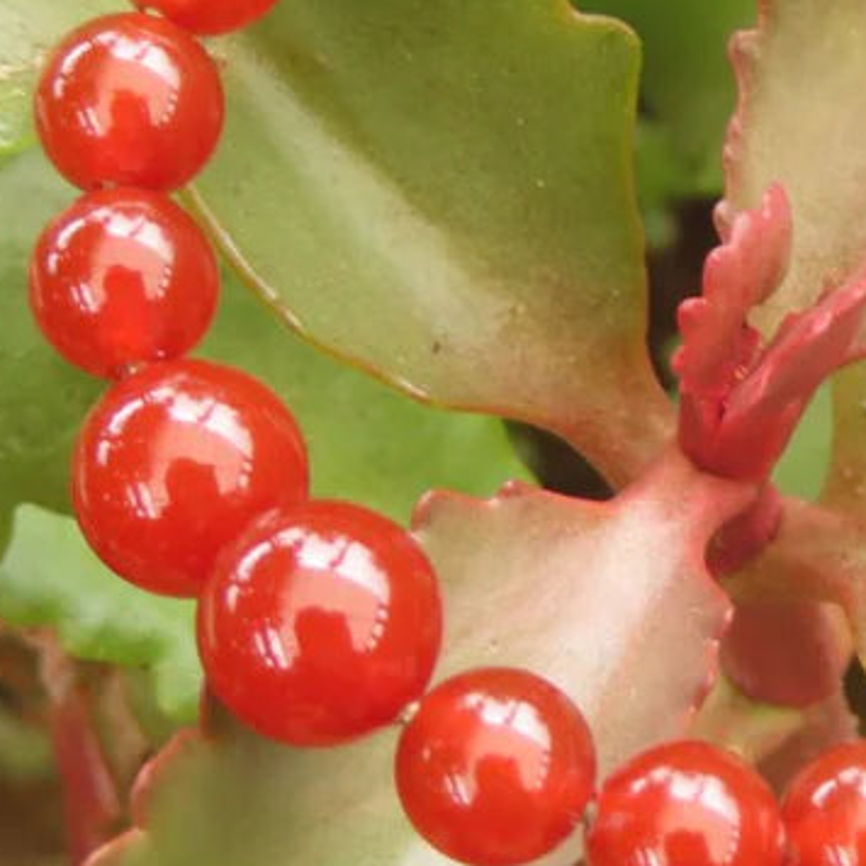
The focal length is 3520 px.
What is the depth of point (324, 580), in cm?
15.2
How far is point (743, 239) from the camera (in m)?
0.17
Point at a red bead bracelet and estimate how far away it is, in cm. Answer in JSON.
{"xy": [370, 582], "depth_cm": 15.3}
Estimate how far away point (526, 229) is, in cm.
17.9
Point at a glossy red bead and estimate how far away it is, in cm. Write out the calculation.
Position in the image: (319, 623)
Edges: (222, 701), (417, 546)
Size in pixels = √((417 − 222)² + (701 − 546)²) = 249 px
Real size ≈ 1.1 cm
Depth = focal length × real size / size in pixels = 3520 × 1.1 / 249 = 15.6 cm
